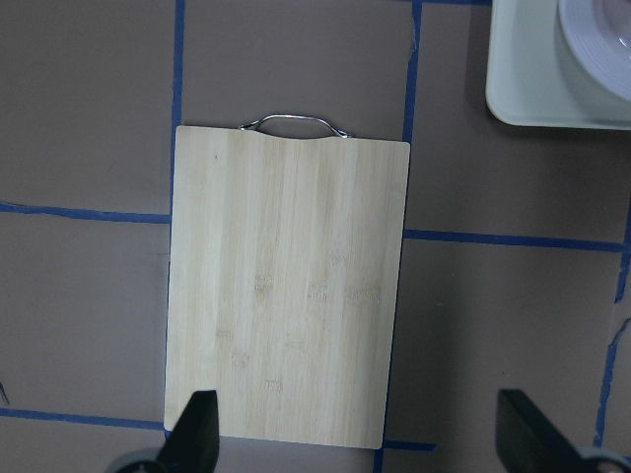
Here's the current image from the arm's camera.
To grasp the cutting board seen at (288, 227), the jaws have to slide left.
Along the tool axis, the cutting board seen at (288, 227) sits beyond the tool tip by 12.9 inches.
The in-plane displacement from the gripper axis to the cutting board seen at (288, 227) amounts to 1.8 inches to the left and 1.3 inches up.
